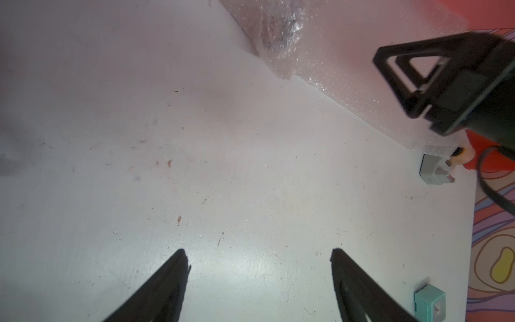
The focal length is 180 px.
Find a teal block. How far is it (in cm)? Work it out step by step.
Position in the image: (429, 303)
Endpoints: (414, 302), (445, 302)
Size in pixels = 445 - 414 = 31 px
Real size ~ 6.5 cm
Distance = focal length * real size / size in pixels = 180 * 6.5 / 31 = 37.7 cm
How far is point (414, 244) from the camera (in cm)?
39.2
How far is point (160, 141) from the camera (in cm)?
20.2
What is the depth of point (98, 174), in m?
0.180
